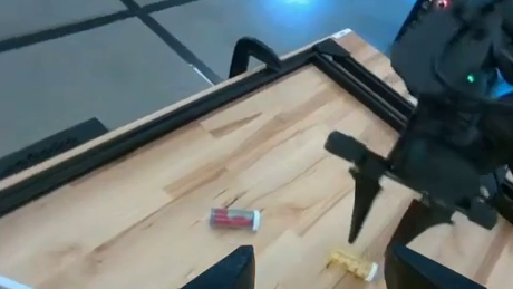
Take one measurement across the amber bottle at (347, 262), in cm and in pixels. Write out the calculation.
True size ≈ 6.7 cm
Edges: (330, 256), (375, 273)
Size in pixels = √((375 − 330)² + (273 − 256)²) = 48 px
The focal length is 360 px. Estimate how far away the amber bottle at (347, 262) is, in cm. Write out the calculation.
Distance = focal length × true size / size in pixels = 360 × 6.7 / 48 = 50.2 cm
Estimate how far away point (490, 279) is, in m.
0.552
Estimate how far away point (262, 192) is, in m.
0.524
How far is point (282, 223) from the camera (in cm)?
50.4
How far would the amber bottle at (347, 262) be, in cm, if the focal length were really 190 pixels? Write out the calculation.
Distance = focal length × true size / size in pixels = 190 × 6.7 / 48 = 26.5 cm
